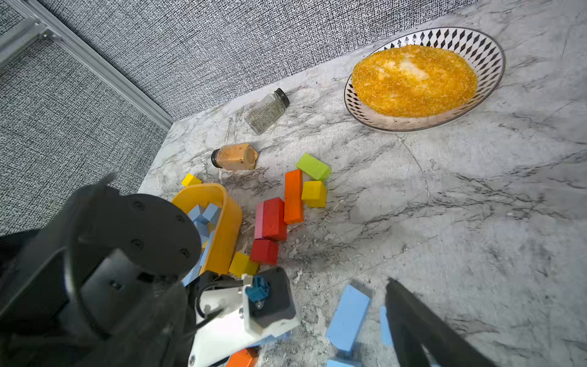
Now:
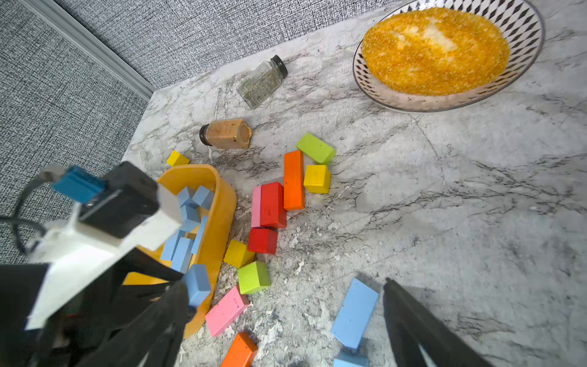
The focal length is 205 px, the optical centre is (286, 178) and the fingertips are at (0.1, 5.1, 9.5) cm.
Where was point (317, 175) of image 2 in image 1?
[313, 190]
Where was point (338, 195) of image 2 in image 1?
[334, 208]
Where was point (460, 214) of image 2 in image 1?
[444, 222]
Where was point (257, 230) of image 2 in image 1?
[259, 241]
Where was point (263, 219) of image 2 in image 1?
[265, 231]
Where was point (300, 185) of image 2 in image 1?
[299, 200]
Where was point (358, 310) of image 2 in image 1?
[350, 314]
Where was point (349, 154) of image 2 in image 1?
[344, 171]
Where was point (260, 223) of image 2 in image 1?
[262, 235]
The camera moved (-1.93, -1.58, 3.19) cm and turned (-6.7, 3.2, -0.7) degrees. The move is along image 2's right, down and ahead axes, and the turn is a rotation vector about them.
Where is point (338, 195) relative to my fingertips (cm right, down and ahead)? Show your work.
Same point in image 1: (334, 208)
Lens distortion: small
Without the rotation = (334, 208) rotated by (6.7, -3.2, 0.7) degrees = (321, 184)
Shift in x = 321 - 338 = -17 px
Pixels from centre = 321 - 286 = 35 px
Depth = (focal length * move right - pixels from centre * move ahead) / shift = (205 * (-1.93) - 35 * 3.19) / (-17) = (-395.65 - 111.65) / (-17) = -507.3 / (-17) = 29.8 cm
Right of the camera = (x - centre x) * depth / focal length = (338 - 286) * 29.8 / 205 = 7.6 cm
Down from the camera = (y - centre y) * depth / focal length = (195 - 178) * 29.8 / 205 = 2.5 cm
Offset = (right, down, depth) - fingertips = (7.6, 2.5, 29.8) - (0.1, 5.1, 9.5) = (7.5, -2.6, 20.3) cm
Would the fingertips close on that exact spot? no
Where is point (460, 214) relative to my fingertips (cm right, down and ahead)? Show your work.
Same point in image 1: (444, 222)
Lens distortion: small
Without the rotation = (444, 222) rotated by (6.7, -3.2, 0.7) degrees = (424, 198)
Shift in x = 424 - 460 = -36 px
Pixels from centre = 424 - 286 = 138 px
Depth = (focal length * move right - pixels from centre * move ahead) / shift = (205 * (-1.93) - 138 * 3.19) / (-36) = (-395.65 - 440.22) / (-36) = -835.87 / (-36) = 23.2 cm
Right of the camera ≈ 19.8 cm
Down from the camera ≈ 3.9 cm
Offset = (right, down, depth) - fingertips = (19.8, 3.9, 23.2) - (0.1, 5.1, 9.5) = (19.7, -1.2, 13.7) cm
Would the fingertips close on that exact spot? no
